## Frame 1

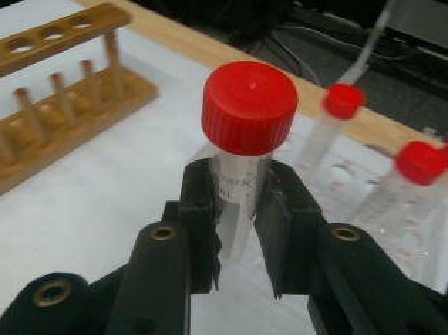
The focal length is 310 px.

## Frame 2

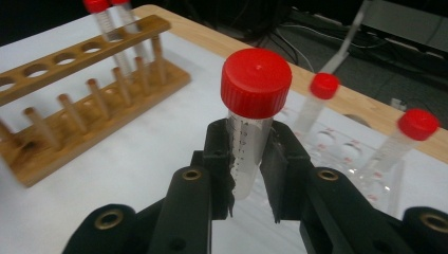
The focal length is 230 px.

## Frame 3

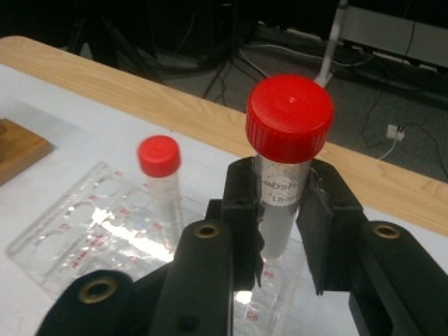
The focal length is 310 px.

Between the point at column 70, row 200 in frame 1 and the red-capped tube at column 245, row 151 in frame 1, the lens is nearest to the red-capped tube at column 245, row 151 in frame 1.
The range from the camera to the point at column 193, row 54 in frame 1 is 45.7 cm.
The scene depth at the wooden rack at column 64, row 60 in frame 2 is 25.5 cm.
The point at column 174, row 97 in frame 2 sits 33.9 cm from the camera.
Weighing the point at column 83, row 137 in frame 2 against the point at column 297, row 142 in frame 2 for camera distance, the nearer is the point at column 297, row 142 in frame 2.
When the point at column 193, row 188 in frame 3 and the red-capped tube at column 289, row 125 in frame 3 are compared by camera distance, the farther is the point at column 193, row 188 in frame 3.
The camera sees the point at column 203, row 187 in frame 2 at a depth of 6.4 cm.
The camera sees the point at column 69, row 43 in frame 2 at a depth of 42.1 cm.
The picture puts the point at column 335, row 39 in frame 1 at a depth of 181.9 cm.
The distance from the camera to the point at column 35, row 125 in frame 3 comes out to 36.2 cm.
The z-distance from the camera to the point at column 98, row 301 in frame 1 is 6.1 cm.
